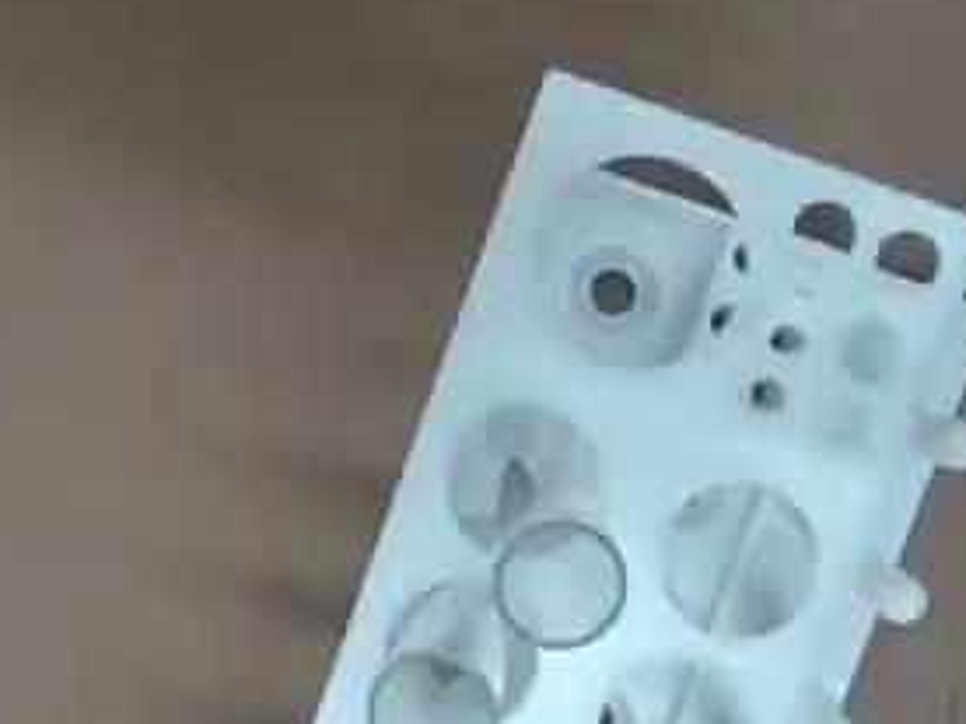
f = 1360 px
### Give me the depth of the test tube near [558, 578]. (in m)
That's 0.184 m.

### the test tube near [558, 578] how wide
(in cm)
Close to 1.7 cm.

